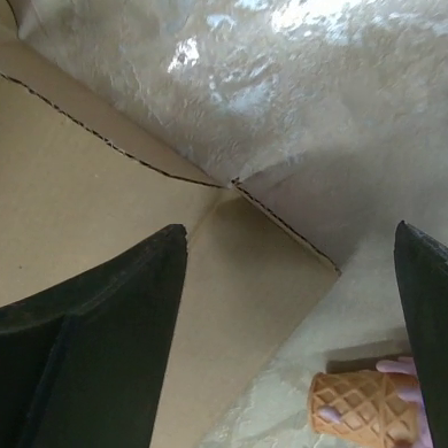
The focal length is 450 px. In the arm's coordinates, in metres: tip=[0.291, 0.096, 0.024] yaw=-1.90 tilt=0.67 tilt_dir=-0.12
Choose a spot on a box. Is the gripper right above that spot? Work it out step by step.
Box: pixel (67, 208)
Going straight down, the gripper lands at: (295, 221)
Gap right in the image ≈ -0.088 m
Gap up in the image ≈ 0.002 m
Image right, in the arm's axes = (cos(yaw), sin(yaw)) = (cos(-1.90), sin(-1.90)) = (-0.323, -0.946)
Image up, in the arm's axes = (-sin(yaw), cos(yaw)) = (0.946, -0.323)
Move = gap right * image right + gap up * image up = -0.088 * (-0.323, -0.946) + 0.002 * (0.946, -0.323) = (0.030, 0.083) m
Target = tip + move = (0.291, 0.096) + (0.030, 0.083) = (0.321, 0.179) m
Length of the move = sqrt(0.030^2 + 0.083^2) = 0.088 m
Lined up (within 0.02 m)? 0.088 >= 0.02, so no
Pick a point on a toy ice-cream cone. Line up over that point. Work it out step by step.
Toy ice-cream cone: pixel (365, 408)
Going straight down, the gripper lands at: (295, 221)
Gap right in the image ≈ 0.028 m
Gap up in the image ≈ -0.059 m
Image right, in the arm's axes = (cos(yaw), sin(yaw)) = (cos(-1.90), sin(-1.90)) = (-0.323, -0.946)
Image up, in the arm's axes = (-sin(yaw), cos(yaw)) = (0.946, -0.323)
Move = gap right * image right + gap up * image up = 0.028 * (-0.323, -0.946) + (-0.059) * (0.946, -0.323) = (-0.065, -0.007) m
Target = tip + move = (0.291, 0.096) + (-0.065, -0.007) = (0.226, 0.089) m
Length of the move = sqrt((-0.065)^2 + (-0.007)^2) = 0.065 m
Lined up before moving (within 0.02 m)? 0.065 >= 0.02, so no
